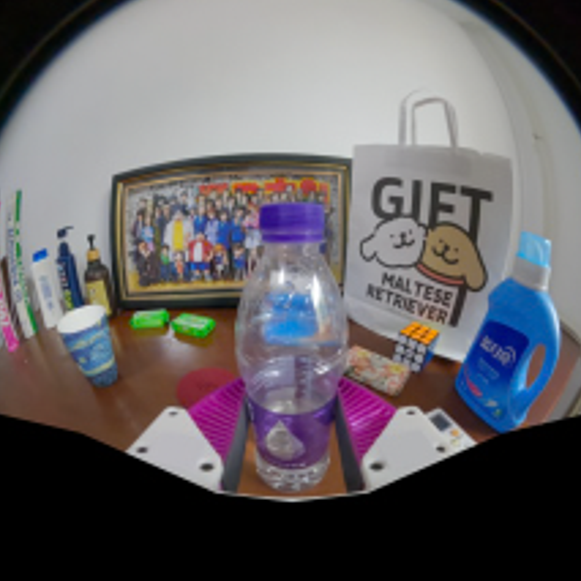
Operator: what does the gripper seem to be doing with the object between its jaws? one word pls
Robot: grasping
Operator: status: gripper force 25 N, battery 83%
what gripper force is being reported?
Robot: 25 N
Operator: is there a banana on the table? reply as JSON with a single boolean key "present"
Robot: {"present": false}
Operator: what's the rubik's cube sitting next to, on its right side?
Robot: a blue detergent bottle
Operator: Tell me which of pixel (282, 328) and pixel (451, 195) sits nearer to the lens. Return JSON.
Robot: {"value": "pixel (282, 328)"}
Operator: Identify the one closer to the camera: pixel (238, 115) or pixel (148, 413). Return JSON.
Robot: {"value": "pixel (148, 413)"}
Operator: Guess how far the white gift bag at pixel (435, 241) is from the lens. Report lengths in mm. Return JSON.
Robot: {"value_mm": 313}
